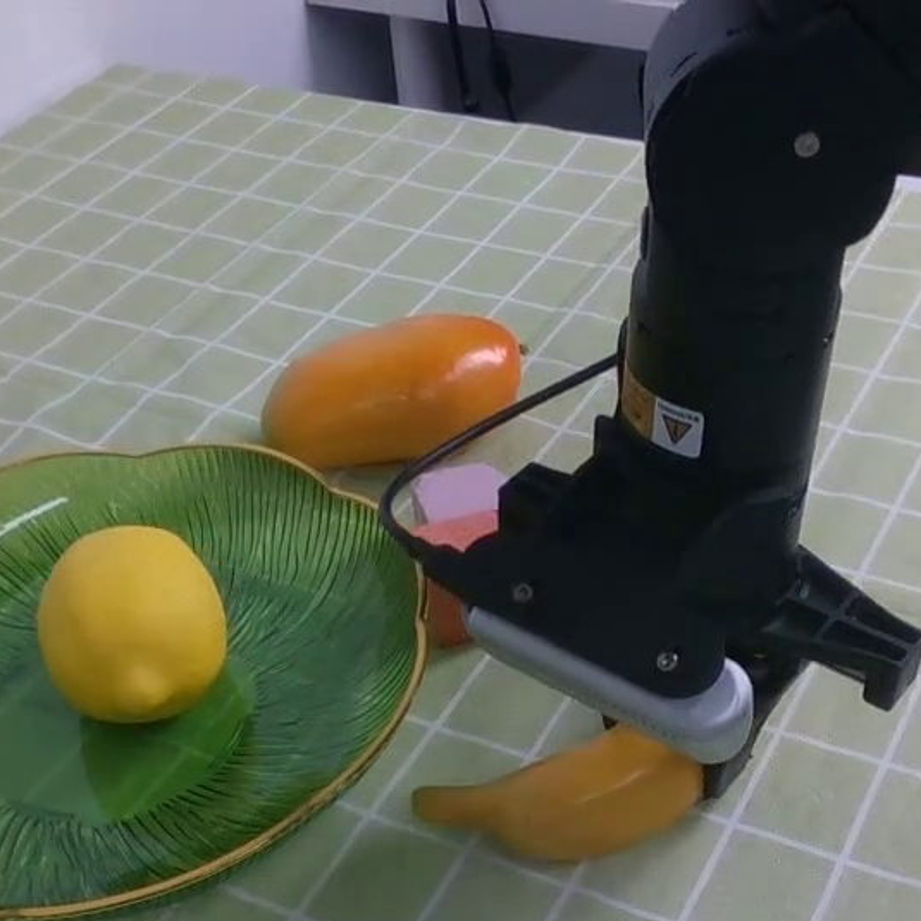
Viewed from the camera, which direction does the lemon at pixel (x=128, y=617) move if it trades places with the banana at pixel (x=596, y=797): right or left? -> Right
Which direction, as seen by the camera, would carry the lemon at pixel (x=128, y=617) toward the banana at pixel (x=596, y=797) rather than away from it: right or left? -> Right
